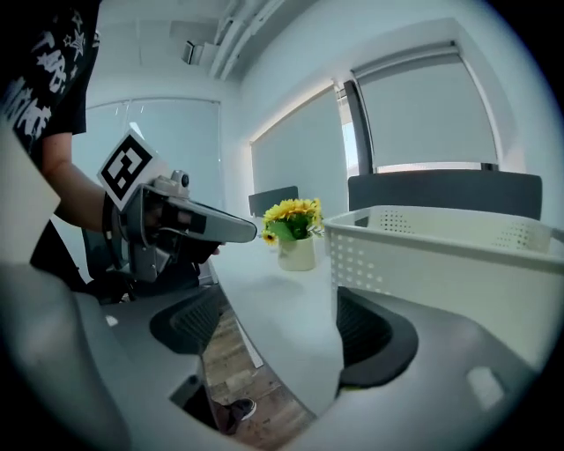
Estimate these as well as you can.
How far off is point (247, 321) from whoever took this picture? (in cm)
17.2cm
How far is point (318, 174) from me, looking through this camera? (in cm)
88.4cm
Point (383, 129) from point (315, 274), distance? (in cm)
83.9cm
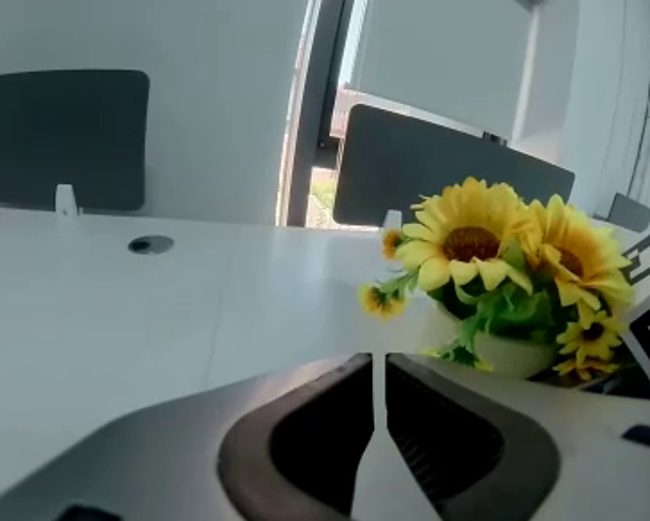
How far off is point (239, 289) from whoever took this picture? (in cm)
31.8cm
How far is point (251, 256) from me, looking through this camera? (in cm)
39.6cm
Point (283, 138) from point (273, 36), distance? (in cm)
24.2cm
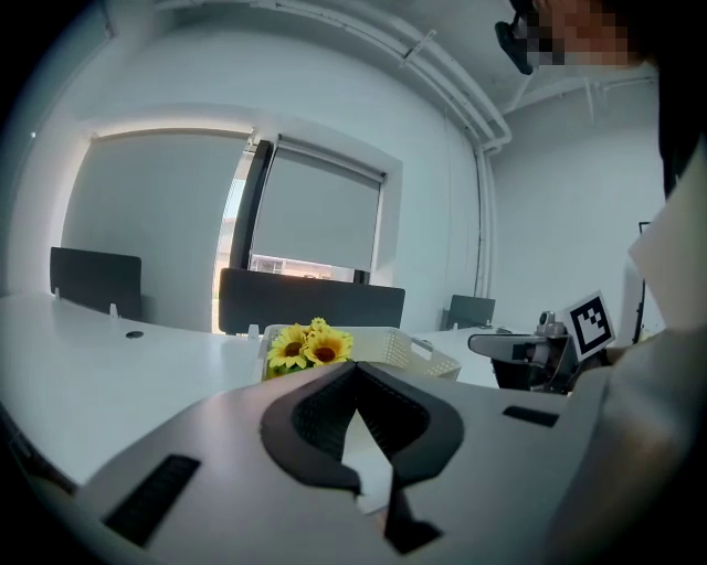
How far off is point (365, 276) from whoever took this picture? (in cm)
109.4cm
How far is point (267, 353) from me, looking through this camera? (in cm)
25.5cm
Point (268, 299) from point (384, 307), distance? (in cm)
49.7cm
